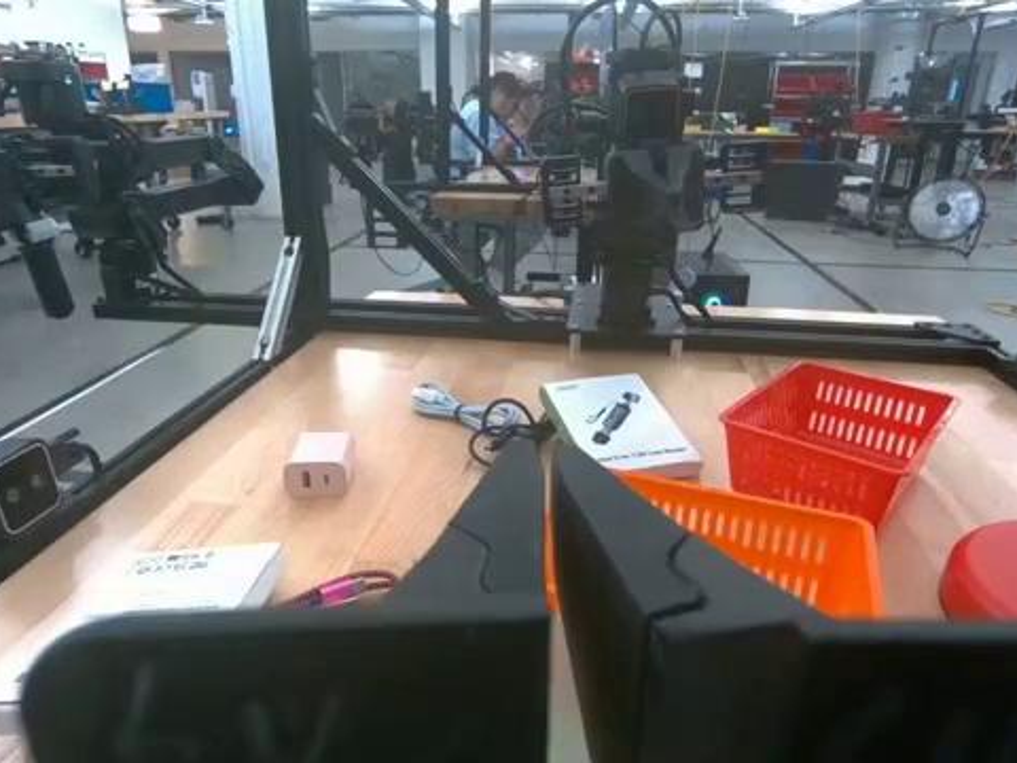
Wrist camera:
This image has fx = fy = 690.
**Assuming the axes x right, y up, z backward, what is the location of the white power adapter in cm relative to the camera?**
-11.6, -5.7, -46.1

